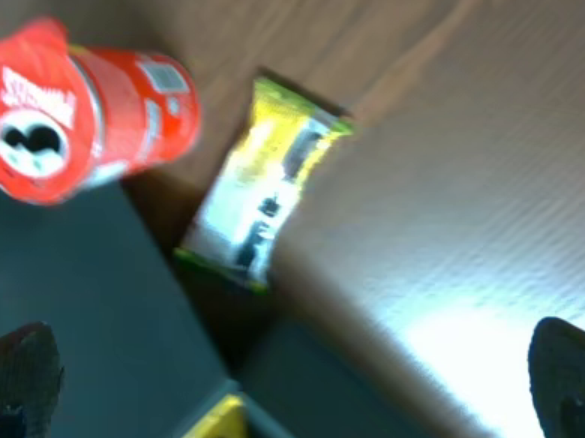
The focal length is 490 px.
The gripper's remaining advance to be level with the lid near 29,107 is 5.1 inches.
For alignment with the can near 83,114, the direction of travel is left.
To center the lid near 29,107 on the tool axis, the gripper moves 4.4 inches to the left and 0.5 inches up.
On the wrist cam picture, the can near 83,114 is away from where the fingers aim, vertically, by 0.5 inches up.
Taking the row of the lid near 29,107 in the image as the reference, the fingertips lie below it.
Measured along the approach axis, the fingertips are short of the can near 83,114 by 4.8 inches.
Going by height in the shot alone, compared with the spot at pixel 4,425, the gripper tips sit higher.
